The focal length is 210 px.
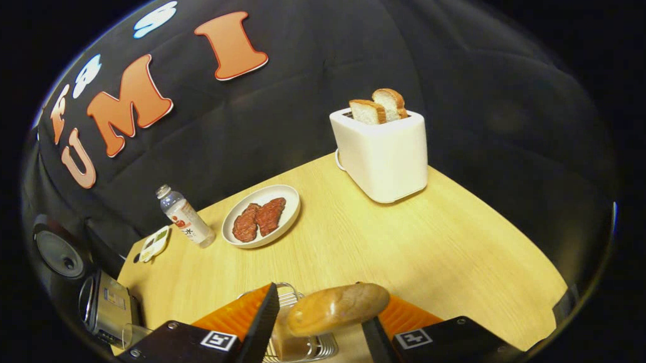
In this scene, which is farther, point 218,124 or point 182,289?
point 218,124

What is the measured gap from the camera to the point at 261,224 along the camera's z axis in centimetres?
40.1

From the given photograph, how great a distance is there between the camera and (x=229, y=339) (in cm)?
5.3

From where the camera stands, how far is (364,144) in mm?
292

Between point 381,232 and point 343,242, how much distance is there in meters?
0.07

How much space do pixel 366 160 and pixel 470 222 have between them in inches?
8.13

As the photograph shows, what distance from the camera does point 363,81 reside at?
1.896ft

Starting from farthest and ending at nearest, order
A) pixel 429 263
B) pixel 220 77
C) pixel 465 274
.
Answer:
pixel 220 77, pixel 429 263, pixel 465 274

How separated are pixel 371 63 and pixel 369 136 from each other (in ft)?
1.55

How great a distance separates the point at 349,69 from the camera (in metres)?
0.55

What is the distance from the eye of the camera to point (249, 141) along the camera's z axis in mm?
589

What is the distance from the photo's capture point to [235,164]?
24.15 inches

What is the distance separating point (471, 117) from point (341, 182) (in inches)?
18.51

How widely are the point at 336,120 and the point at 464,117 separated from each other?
0.43 m

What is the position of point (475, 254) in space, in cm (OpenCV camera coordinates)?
(21.4, 10.7, 20.1)

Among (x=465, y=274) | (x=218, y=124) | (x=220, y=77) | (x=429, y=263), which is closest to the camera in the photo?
(x=465, y=274)

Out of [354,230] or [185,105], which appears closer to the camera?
[354,230]

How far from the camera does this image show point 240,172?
2.072 ft

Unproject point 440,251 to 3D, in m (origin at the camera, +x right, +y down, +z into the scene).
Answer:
(0.167, 0.106, 0.233)

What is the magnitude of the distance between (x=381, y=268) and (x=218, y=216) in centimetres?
47.6

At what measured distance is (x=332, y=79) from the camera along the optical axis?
0.55m

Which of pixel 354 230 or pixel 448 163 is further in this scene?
pixel 448 163

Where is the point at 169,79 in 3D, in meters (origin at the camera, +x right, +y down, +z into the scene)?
(-0.454, -0.373, 0.395)
